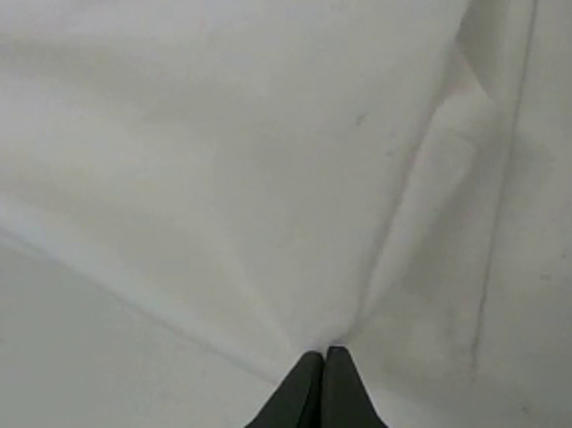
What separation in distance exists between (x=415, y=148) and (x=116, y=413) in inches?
6.20

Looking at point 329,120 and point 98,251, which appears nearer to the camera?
point 329,120

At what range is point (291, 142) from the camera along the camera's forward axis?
0.222m

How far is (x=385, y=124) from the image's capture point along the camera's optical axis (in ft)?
0.676

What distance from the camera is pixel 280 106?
8.89 inches

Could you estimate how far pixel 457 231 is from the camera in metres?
0.198

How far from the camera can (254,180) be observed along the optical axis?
0.228 m

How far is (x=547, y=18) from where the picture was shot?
0.602 feet

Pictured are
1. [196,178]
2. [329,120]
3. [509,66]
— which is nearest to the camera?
[509,66]

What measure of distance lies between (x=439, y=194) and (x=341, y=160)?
0.096 ft

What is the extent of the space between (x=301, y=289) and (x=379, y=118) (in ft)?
0.168

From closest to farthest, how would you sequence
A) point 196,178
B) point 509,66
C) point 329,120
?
point 509,66 → point 329,120 → point 196,178

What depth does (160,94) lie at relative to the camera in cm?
24.9

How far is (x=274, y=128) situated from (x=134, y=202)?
0.174 ft

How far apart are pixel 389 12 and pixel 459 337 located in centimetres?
8.7

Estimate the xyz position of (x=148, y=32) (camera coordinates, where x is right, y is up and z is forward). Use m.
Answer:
(-0.043, 0.057, 0.256)

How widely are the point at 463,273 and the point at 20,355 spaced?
20.6 cm

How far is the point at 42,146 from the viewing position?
0.268 metres

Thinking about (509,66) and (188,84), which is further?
(188,84)

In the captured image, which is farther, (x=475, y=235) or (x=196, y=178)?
(x=196, y=178)

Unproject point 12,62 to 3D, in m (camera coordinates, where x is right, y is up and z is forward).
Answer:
(-0.093, 0.052, 0.281)

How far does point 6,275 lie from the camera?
332 mm

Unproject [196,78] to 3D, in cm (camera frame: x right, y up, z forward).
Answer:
(-2.7, 4.1, 24.3)
